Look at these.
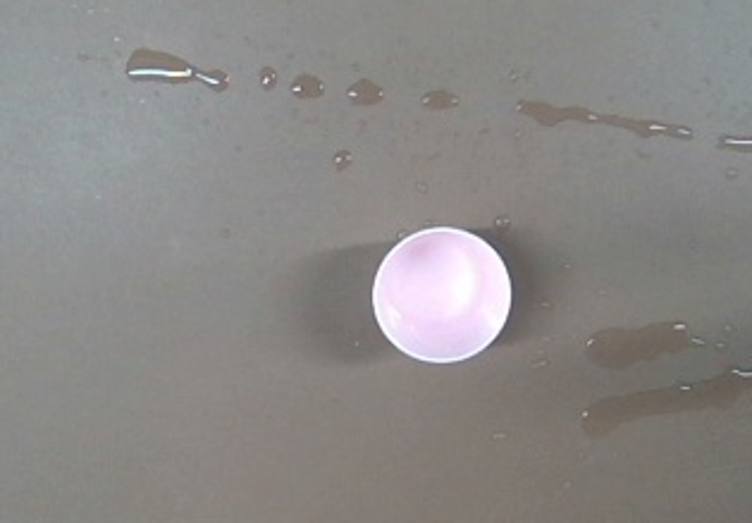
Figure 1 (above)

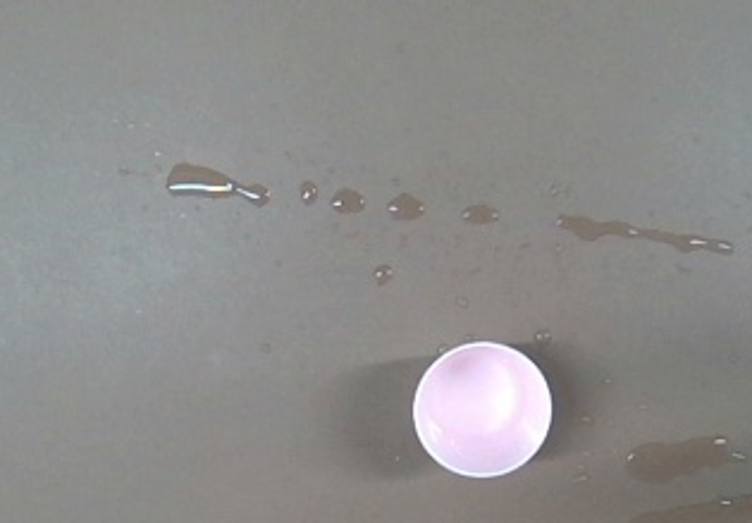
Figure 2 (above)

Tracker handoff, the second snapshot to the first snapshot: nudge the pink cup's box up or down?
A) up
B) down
A)
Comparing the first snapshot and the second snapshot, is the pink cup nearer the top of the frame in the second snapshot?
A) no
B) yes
A)
